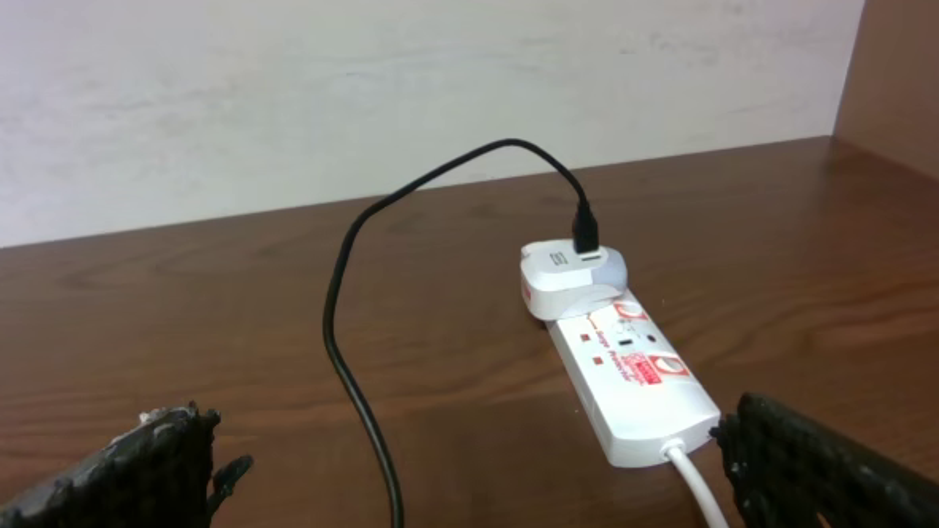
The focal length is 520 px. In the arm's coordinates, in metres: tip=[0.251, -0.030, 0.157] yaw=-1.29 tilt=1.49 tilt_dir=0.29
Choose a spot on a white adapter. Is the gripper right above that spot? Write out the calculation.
White adapter: at (572, 277)
Where the gripper would land: below the image
Error right in the image ~ 0.063 m
Error up in the image ~ 0.221 m
Image right, in the arm's axes = (cos(yaw), sin(yaw)) = (cos(-1.29), sin(-1.29)) = (0.277, -0.961)
Image up, in the arm's axes = (-sin(yaw), cos(yaw)) = (0.961, 0.277)
Move = error right * image right + error up * image up = 0.063 * (0.277, -0.961) + 0.221 * (0.961, 0.277) = (0.230, 0.001) m
New position = tip + move = (0.251, -0.030) + (0.230, 0.001) = (0.481, -0.029) m
Length of the move = sqrt(0.230**2 + 0.001**2) = 0.230 m
Lined up (within 0.02 m)? 0.230 >= 0.02, so no
